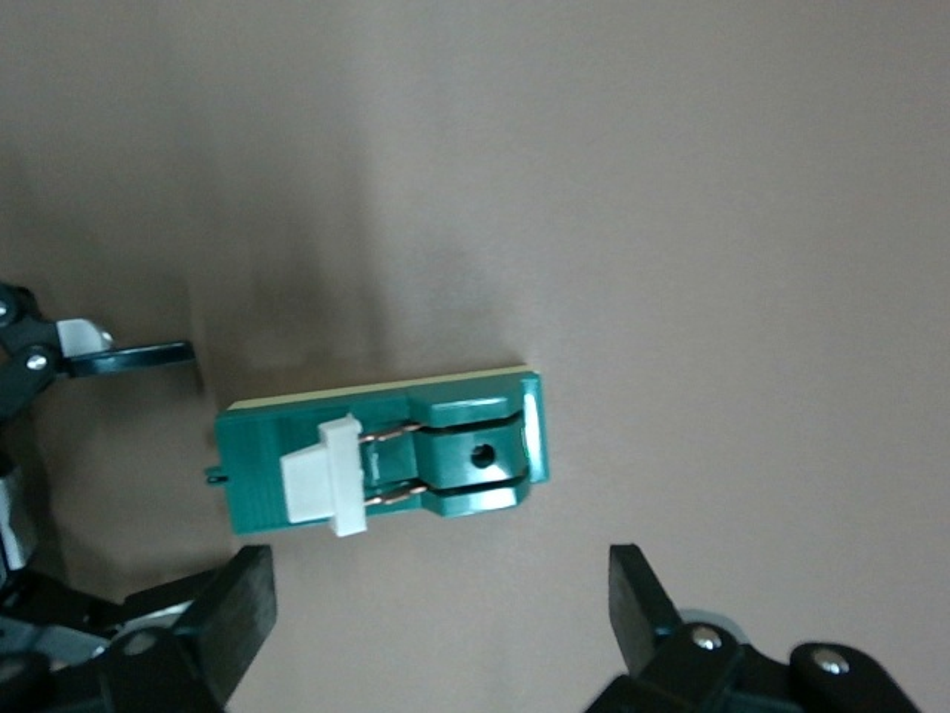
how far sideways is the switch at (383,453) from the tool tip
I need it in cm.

2.3 centimetres left

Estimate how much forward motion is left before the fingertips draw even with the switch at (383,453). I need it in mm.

45 millimetres

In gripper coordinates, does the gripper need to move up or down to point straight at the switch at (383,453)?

up

